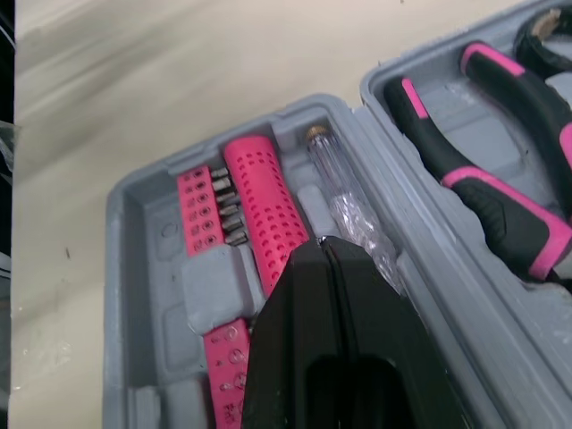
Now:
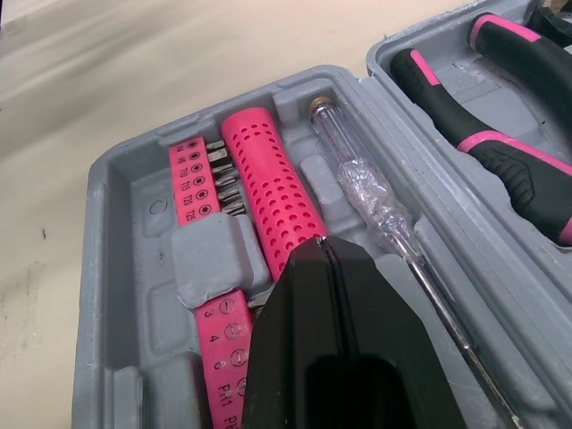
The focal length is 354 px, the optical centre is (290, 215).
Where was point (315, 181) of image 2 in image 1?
[310, 212]
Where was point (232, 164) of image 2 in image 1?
[235, 192]
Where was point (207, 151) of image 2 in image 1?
[212, 180]
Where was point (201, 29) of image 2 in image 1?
[205, 43]
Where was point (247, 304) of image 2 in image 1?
[248, 330]
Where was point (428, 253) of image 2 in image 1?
[408, 287]
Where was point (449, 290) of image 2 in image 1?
[424, 322]
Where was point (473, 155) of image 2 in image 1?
[454, 189]
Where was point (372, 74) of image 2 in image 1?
[365, 103]
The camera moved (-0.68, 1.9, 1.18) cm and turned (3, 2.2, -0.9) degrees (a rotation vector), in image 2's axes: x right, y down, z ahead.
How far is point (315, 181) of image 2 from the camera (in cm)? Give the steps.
Match in image 1: (310, 212)
Lens distortion: small
Without the rotation = (310, 212) rotated by (-3, -2.2, 0.9) degrees = (296, 231)
Disparity in y = 231 − 181 = 50 px
Pixels from centre = 231 − 215 = 16 px
Depth = (focal length × move down − pixels from centre × move ahead) ÷ disparity = (354 × 1.9 − 16 × 1.18) ÷ 50 = (672.6 − 18.88) ÷ 50 = 653.72 ÷ 50 = 13.1 cm
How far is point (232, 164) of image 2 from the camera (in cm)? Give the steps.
Match in image 1: (235, 192)
Lens distortion: small
Without the rotation = (235, 192) rotated by (-3, -2.2, 0.9) degrees = (221, 210)
Disparity in y = 210 − 164 = 46 px
Pixels from centre = 210 − 215 = -5 px
Depth = (focal length × move down − pixels from centre × move ahead) ÷ disparity = (354 × 1.9 − (-5) × 1.18) ÷ 46 = (672.6 − (-5.9)) ÷ 46 = 678.5 ÷ 46 = 14.8 cm
